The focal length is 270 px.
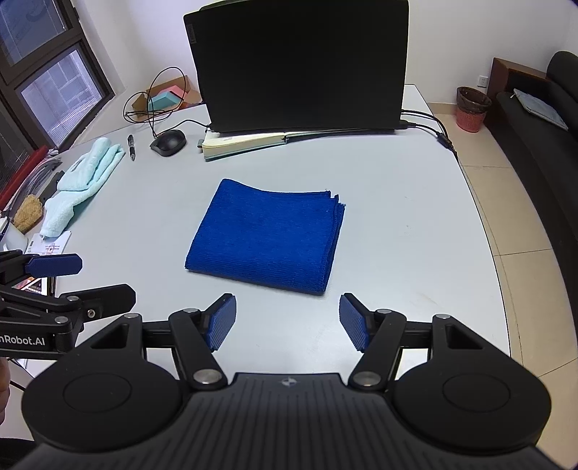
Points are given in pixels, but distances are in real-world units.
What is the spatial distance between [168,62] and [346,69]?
5.573 feet

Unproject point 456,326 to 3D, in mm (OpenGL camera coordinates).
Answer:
(57, -30, -73)

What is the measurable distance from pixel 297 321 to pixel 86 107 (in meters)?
1.802

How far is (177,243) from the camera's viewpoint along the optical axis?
1.146ft

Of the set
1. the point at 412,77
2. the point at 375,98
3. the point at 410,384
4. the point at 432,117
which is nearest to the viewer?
the point at 410,384

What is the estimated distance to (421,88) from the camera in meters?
1.480

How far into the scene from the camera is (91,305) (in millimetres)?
130

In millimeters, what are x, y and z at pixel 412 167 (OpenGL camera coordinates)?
(179, 97, -348)

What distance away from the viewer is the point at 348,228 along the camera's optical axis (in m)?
0.313

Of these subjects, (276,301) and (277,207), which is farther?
(277,207)

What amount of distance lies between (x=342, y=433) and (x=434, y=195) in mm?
344

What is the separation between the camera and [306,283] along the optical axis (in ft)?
0.876

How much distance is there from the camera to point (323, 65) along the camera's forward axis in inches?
12.54

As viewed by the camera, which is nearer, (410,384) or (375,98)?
(410,384)

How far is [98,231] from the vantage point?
1.329 ft

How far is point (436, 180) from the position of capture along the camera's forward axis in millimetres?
327

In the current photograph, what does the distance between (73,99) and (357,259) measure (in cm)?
177.1

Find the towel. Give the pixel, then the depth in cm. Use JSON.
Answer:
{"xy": [267, 235], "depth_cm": 31.6}
